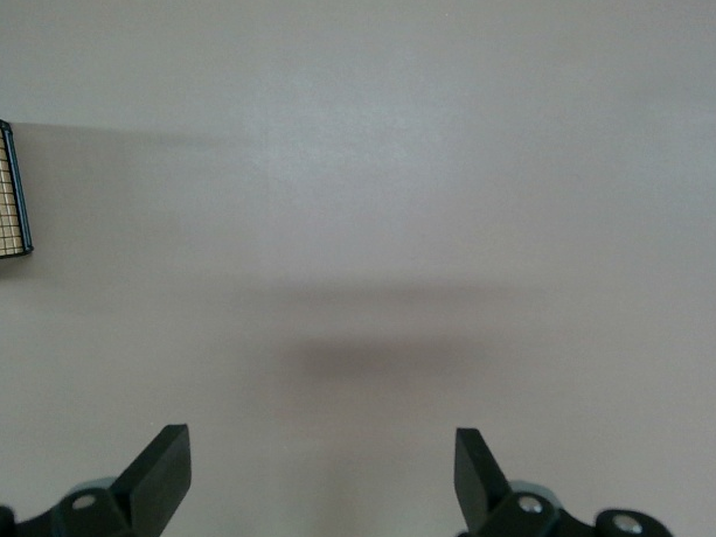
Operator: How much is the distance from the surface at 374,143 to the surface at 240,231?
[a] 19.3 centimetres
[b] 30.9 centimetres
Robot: a
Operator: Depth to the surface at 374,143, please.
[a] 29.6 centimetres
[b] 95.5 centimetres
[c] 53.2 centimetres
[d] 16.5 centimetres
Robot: c
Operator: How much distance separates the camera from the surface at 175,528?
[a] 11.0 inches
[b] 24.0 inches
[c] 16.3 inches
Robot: b
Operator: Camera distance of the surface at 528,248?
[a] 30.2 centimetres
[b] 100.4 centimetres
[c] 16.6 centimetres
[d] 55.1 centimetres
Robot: d
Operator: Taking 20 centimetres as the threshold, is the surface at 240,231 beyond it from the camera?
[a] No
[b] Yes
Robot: b
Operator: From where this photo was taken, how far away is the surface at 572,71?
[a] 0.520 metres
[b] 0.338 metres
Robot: a
